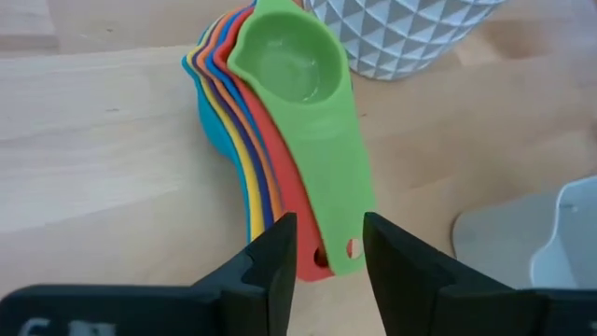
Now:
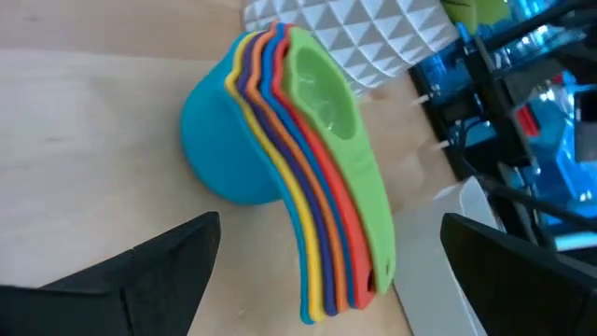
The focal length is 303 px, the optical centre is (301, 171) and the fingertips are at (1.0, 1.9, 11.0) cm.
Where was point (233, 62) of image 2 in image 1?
[204, 37]
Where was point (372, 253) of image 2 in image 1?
[318, 226]
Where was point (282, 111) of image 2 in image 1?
[224, 79]
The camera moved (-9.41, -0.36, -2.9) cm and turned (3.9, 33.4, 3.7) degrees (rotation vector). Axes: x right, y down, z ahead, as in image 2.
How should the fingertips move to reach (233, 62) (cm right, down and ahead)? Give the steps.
Same point in image 1: (204, 37)
Lens distortion: small
Without the rotation = (204, 37) rotated by (-3.9, -33.4, -3.7) degrees = (-80, 17)
Disparity in x = -80 - 233 = -313 px
Pixels from centre = -80 - 301 = -381 px
Depth = (focal length × move right - pixels from centre × move ahead) / disparity = (303 × (-9.41) - (-381) × (-2.9)) / (-313) = (-2851.23 - 1104.9) / (-313) = -3956.13 / (-313) = 12.6 cm
Right of the camera = (x - centre x) × depth / focal length = (233 - 301) × 12.6 / 303 = -2.8 cm
Down from the camera = (y - centre y) × depth / focal length = (62 - 171) × 12.6 / 303 = -4.5 cm
From the fingertips = (right, down, depth) - fingertips = (-2.8, -4.5, 12.6) - (1.0, 1.9, 11.0) = (-3.8, -6.4, 1.6) cm
Would closing now pinch that exact spot? no
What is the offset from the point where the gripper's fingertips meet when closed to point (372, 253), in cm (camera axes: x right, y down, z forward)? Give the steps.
Same point in image 1: (318, 226)
Lens distortion: small
Without the rotation = (318, 226) rotated by (-3.9, -33.4, -3.7) degrees = (129, 263)
Disparity in x = 129 - 372 = -243 px
Pixels from centre = 129 - 301 = -172 px
Depth = (focal length × move right - pixels from centre × move ahead) / disparity = (303 × (-9.41) - (-172) × (-2.9)) / (-243) = (-2851.23 - 498.8) / (-243) = -3350.03 / (-243) = 13.8 cm
Right of the camera = (x - centre x) × depth / focal length = (372 - 301) × 13.8 / 303 = 3.2 cm
Down from the camera = (y - centre y) × depth / focal length = (253 - 171) × 13.8 / 303 = 3.7 cm
From the fingertips = (right, down, depth) - fingertips = (3.2, 3.7, 13.8) - (1.0, 1.9, 11.0) = (2.2, 1.8, 2.8) cm
Would closing now pinch that exact spot? no
